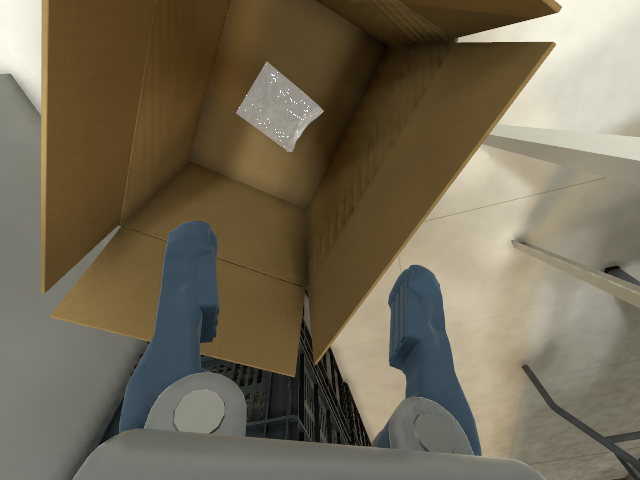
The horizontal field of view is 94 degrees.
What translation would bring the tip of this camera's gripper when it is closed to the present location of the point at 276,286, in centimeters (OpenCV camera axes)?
(-6.7, 6.6, 36.3)

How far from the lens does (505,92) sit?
23.3 cm

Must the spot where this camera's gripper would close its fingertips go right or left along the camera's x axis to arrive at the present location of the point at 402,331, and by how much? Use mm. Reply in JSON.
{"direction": "right", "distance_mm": 31}

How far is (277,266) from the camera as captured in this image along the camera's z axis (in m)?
0.522

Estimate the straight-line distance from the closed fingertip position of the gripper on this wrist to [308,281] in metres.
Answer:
0.399

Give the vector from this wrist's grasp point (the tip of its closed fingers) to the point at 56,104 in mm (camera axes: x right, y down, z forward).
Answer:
(-193, -112, 100)

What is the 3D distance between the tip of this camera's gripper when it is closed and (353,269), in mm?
255

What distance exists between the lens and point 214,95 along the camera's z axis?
62.2cm

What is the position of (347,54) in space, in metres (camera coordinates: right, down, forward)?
(0.055, -0.372, 0.593)

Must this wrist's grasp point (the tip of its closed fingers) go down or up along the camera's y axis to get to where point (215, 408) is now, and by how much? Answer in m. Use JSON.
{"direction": "down", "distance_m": 0.023}

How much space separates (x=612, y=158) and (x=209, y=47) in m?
0.665

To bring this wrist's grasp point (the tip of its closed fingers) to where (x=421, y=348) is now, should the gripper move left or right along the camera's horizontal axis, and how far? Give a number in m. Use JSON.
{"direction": "right", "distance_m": 0.035}

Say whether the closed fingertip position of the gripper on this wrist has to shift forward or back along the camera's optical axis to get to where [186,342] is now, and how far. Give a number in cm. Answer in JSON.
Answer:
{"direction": "back", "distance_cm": 5.2}

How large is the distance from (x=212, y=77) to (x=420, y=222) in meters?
0.550

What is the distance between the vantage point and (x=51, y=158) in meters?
0.239

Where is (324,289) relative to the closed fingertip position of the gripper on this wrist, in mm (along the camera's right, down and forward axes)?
(11, 63, 314)

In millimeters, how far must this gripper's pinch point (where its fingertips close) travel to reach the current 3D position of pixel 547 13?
246

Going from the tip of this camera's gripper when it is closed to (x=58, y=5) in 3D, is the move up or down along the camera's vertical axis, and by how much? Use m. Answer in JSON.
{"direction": "up", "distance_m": 0.162}

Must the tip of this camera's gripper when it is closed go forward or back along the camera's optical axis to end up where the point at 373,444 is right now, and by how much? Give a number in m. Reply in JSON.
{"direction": "back", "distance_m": 0.048}

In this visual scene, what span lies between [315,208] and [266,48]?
33.1cm
